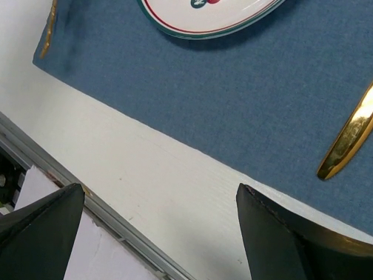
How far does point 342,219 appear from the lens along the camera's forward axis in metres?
0.22

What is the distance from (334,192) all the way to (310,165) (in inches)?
1.02

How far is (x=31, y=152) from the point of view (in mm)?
424

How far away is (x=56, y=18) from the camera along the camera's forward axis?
0.41 m

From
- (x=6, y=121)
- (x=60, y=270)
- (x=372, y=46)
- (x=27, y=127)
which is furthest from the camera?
(x=6, y=121)

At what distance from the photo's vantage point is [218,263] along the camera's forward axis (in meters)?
0.26

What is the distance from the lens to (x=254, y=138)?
0.26 meters

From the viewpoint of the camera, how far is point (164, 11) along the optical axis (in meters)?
0.30

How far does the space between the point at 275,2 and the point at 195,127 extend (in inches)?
4.82

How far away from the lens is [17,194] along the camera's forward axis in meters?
0.43

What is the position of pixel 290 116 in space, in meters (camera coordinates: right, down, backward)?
(0.084, -0.019, -0.241)

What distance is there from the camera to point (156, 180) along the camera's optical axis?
0.996 ft

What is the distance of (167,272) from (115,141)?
0.16 meters

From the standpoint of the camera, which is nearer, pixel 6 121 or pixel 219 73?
pixel 219 73

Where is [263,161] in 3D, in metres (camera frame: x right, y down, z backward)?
(0.065, 0.018, -0.249)

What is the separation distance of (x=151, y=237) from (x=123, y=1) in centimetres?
27.5
